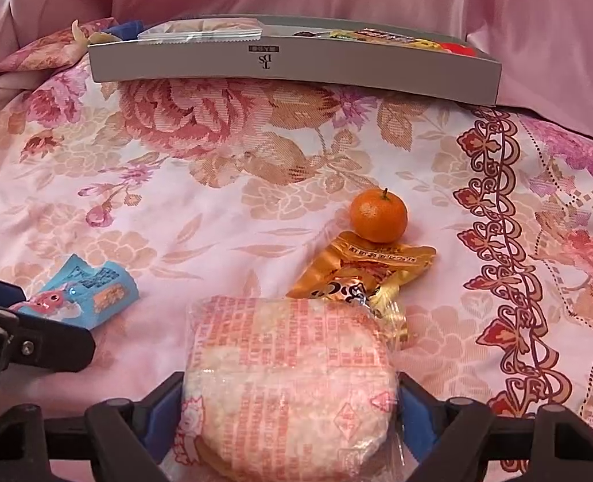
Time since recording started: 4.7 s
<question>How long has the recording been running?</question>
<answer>The recording has been running for 4.7 s.</answer>
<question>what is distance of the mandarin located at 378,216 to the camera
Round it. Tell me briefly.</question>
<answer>About 24cm from the camera.</answer>
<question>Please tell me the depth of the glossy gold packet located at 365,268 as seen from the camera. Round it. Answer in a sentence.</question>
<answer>I'd estimate 21cm.</answer>
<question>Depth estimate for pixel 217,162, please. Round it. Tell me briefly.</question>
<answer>Maybe 31cm.</answer>
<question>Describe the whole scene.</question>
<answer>Several wrapped snacks and a small orange fruit are on a pink floral cloth, with a shallow box holding more items behind them. Dark gripper parts reach in at the bottom and left edges.</answer>
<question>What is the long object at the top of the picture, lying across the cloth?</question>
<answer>A shallow grey box</answer>
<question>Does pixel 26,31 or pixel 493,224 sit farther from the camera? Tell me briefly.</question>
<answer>Farther: pixel 26,31</answer>
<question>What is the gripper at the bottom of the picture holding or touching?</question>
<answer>It has a round, pale snack in a clear wrapper with red printing between its jaws.</answer>
